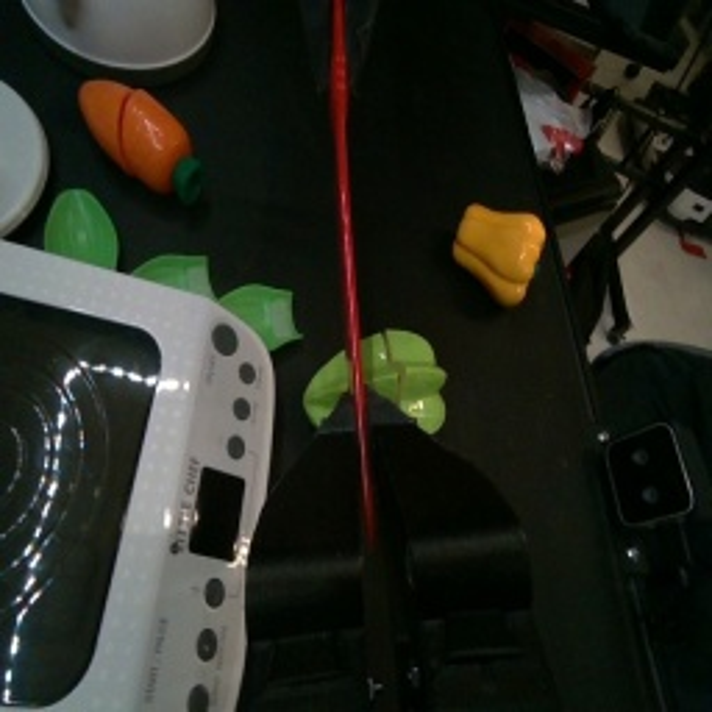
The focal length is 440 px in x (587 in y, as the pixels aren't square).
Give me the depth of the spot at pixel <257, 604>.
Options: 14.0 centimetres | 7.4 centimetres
7.4 centimetres

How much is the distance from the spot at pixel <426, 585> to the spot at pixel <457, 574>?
0.5 centimetres

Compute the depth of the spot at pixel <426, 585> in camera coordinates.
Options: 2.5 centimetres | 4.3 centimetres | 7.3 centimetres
7.3 centimetres

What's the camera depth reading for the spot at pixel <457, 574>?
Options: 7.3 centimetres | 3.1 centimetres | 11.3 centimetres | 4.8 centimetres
7.3 centimetres

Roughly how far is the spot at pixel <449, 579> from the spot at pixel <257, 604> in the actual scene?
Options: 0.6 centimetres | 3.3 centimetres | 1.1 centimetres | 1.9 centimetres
3.3 centimetres

